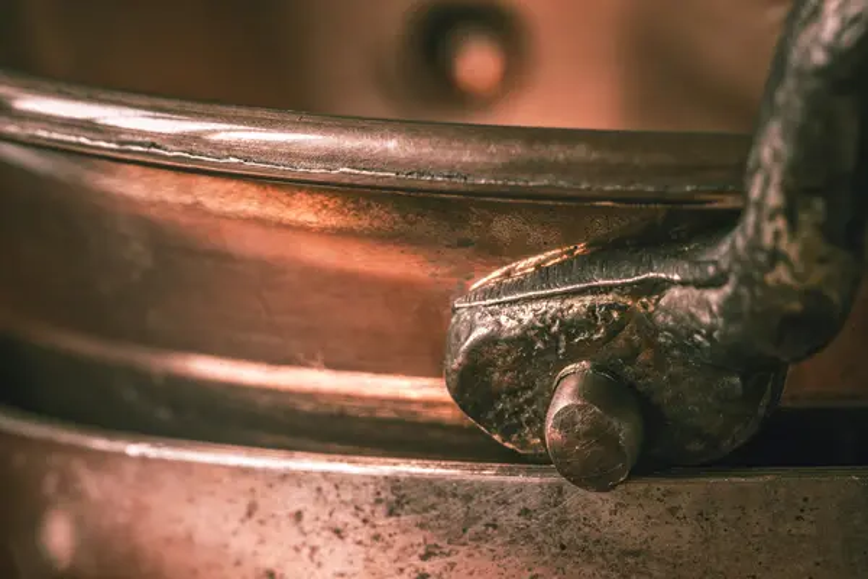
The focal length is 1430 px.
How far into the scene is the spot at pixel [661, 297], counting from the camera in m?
0.134
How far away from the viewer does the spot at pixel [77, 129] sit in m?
0.146
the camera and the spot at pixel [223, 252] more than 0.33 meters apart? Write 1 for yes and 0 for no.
0
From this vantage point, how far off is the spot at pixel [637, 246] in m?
0.137
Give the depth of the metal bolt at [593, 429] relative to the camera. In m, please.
0.134
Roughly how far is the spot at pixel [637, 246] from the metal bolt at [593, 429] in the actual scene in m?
0.018
